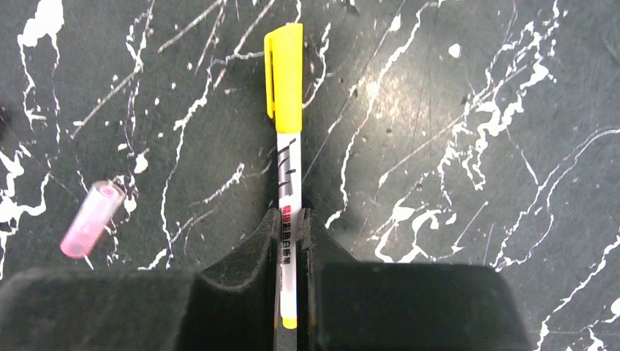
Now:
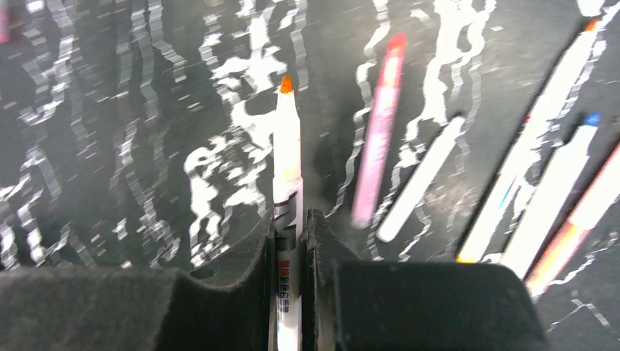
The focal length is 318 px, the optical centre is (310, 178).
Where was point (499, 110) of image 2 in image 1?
out of view
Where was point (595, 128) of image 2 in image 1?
out of view
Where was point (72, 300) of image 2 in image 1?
on the gripper
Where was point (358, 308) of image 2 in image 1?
on the gripper
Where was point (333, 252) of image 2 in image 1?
on the gripper
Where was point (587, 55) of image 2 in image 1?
out of view
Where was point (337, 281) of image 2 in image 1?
on the gripper
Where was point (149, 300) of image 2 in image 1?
on the gripper
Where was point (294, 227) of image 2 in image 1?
moved
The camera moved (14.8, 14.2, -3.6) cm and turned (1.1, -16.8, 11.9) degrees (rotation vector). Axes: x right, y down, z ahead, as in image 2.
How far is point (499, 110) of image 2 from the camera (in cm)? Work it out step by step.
Match in image 1: out of view, so can't triangulate
Estimated depth ≈ 16.0 cm
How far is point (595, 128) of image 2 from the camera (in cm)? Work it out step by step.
Match in image 1: out of view, so can't triangulate
Estimated depth ≈ 15.1 cm
